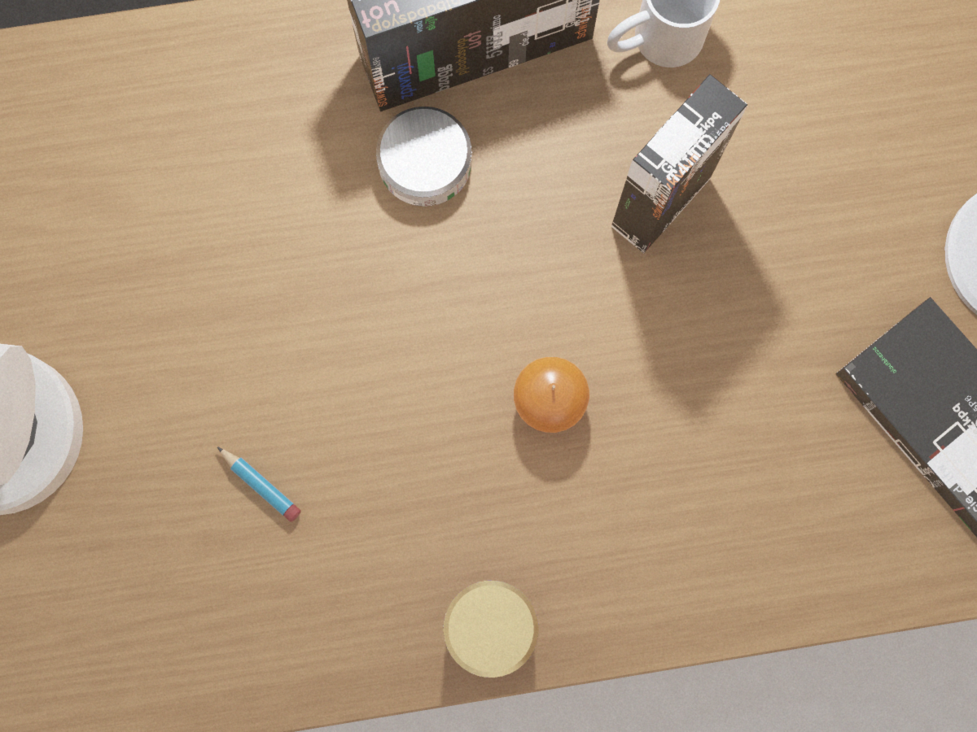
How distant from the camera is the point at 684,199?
1154 millimetres

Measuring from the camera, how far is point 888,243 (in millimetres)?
1202

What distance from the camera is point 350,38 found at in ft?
4.061

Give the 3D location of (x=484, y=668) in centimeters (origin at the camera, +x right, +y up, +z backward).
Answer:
(-0.3, -23.3, -102.3)

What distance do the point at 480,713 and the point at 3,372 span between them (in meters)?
1.160

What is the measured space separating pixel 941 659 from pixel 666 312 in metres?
1.075

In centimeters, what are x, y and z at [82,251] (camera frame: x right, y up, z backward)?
(-36.6, 10.3, -119.8)

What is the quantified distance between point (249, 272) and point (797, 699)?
3.898 feet

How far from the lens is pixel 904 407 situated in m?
1.145

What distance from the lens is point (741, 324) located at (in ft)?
3.895

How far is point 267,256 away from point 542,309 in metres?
0.252

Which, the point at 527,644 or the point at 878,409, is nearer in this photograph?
the point at 527,644

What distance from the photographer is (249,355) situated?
1181 mm

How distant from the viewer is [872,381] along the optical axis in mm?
1149

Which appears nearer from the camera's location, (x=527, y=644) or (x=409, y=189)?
(x=527, y=644)

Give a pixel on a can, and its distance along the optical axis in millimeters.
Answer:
[424,156], 1179 millimeters

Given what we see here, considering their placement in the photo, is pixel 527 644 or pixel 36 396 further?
pixel 36 396

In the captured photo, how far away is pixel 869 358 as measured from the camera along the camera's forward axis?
1153mm
